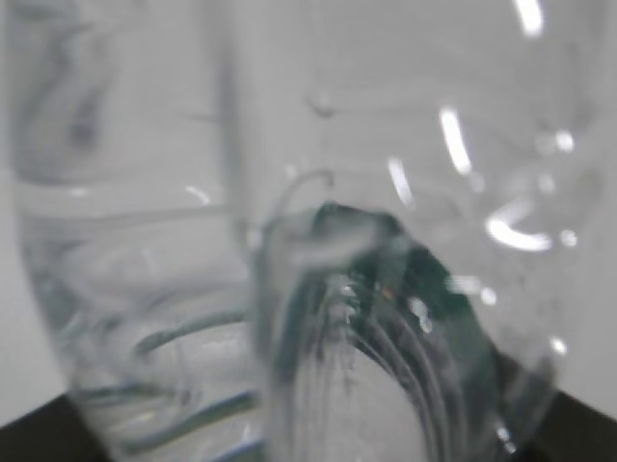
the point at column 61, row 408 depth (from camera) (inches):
2.8
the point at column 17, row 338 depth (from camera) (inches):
10.4
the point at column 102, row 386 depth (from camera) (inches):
3.3
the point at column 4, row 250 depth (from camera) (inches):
10.1
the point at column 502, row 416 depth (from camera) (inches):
2.9
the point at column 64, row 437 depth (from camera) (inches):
2.5
